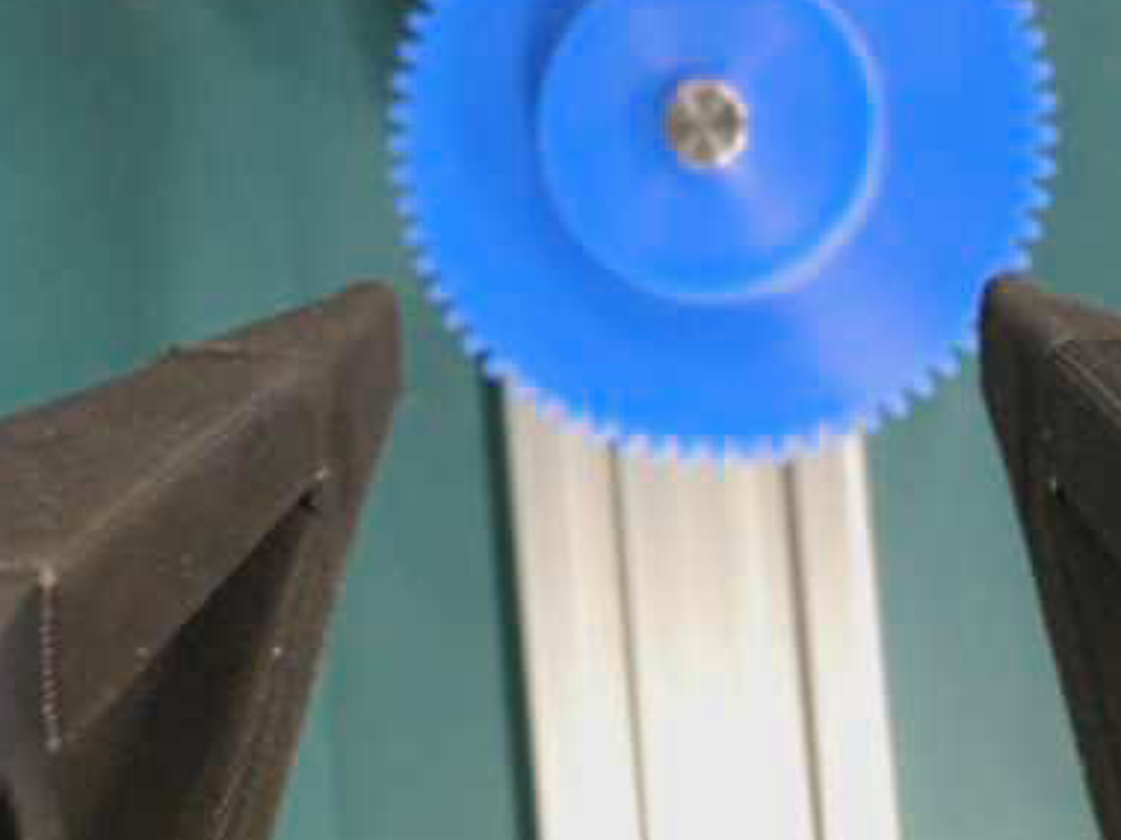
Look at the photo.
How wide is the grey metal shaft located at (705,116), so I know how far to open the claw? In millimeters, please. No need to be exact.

Around 12 mm.

